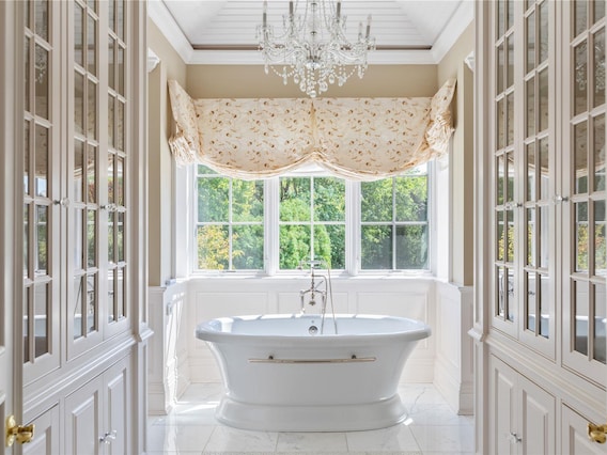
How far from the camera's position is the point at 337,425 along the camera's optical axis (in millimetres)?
4079

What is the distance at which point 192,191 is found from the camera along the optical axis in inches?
216

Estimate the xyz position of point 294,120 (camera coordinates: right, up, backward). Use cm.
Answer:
(-7, 88, -531)

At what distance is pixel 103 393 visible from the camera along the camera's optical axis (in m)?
2.55

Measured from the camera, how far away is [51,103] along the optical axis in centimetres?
203

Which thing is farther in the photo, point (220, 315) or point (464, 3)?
point (220, 315)

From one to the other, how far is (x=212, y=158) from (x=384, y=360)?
2.22 metres

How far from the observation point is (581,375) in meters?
1.95

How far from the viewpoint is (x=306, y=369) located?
4070mm

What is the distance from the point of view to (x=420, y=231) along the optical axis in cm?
553

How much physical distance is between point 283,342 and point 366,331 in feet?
3.79

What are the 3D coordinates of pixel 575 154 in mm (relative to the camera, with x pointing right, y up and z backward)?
(845, 227, -2001)

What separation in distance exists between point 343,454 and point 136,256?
170 centimetres

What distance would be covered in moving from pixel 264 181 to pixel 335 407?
84.9 inches

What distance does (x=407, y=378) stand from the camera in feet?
17.5

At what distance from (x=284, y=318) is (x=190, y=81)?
210cm

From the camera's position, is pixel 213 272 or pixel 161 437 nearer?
pixel 161 437

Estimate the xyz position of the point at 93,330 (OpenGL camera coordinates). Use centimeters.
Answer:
(-78, -38, -241)

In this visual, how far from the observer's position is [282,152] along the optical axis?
530 centimetres

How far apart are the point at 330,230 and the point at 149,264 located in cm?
169

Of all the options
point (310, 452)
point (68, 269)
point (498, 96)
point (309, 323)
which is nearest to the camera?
point (68, 269)

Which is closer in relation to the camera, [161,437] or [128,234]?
[128,234]

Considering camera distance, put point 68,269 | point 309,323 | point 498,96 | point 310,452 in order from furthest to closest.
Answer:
point 309,323 > point 310,452 > point 498,96 > point 68,269
